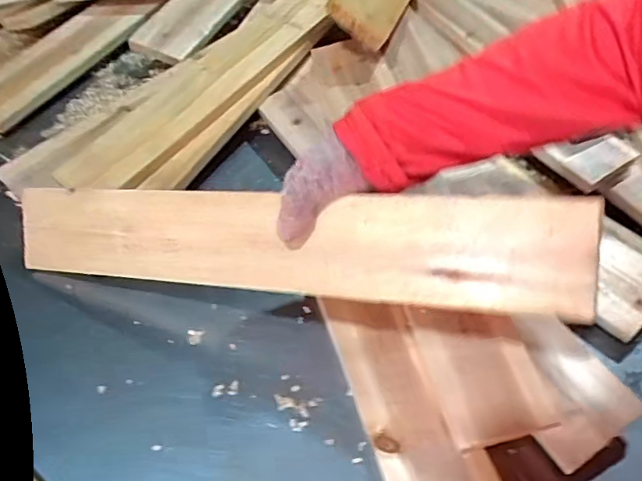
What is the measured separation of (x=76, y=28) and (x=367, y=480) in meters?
0.720

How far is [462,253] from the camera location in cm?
37.9

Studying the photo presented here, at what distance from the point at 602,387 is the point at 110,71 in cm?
70.7

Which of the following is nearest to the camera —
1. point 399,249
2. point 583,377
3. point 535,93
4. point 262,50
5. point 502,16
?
point 535,93

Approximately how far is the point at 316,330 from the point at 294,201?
0.151 meters

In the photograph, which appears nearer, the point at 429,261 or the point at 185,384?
the point at 429,261

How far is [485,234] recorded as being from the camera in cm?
37.1

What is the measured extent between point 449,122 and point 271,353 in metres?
0.249

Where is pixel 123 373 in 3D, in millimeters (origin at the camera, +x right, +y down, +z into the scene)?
(-171, 115, 471)

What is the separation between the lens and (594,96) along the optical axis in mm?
349

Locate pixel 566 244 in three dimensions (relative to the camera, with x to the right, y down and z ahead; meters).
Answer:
(0.161, 0.002, 0.357)

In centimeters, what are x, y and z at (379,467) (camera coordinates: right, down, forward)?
(4.4, 17.2, 41.1)

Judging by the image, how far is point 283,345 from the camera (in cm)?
48.9

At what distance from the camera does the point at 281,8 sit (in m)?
0.720

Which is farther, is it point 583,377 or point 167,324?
point 167,324

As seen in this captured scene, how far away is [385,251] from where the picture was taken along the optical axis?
400 millimetres

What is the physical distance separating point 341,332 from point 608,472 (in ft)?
0.765

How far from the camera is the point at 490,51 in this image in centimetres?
37.8

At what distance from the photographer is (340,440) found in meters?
0.434

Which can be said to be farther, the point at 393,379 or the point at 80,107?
the point at 80,107

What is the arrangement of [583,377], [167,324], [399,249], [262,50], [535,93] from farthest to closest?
1. [262,50]
2. [167,324]
3. [583,377]
4. [399,249]
5. [535,93]

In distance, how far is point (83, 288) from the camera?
1.734 ft

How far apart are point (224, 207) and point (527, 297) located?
243 mm
